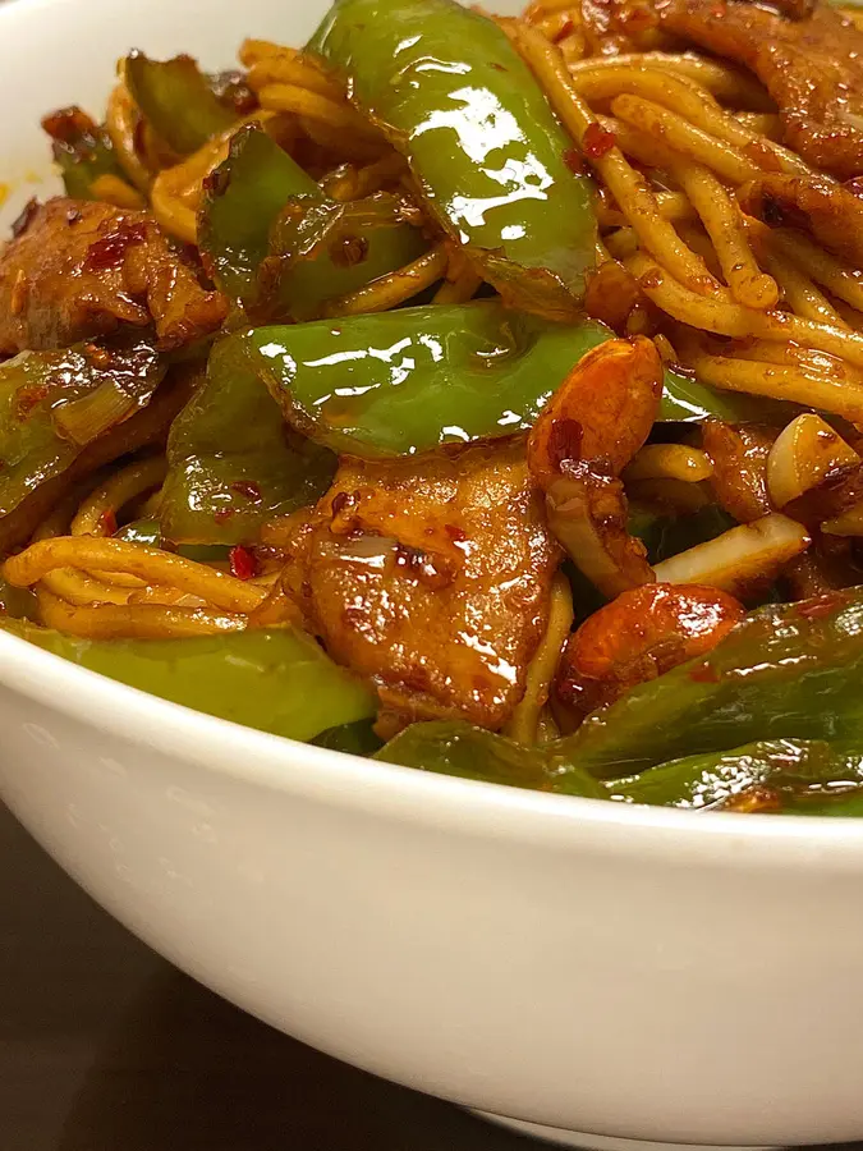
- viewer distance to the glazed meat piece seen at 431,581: 23.2 cm
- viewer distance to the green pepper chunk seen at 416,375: 24.3 cm
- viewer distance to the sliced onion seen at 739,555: 23.3 cm
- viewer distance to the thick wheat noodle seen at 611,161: 26.2 cm
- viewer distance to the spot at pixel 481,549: 23.8 cm
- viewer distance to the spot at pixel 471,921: 19.1 cm
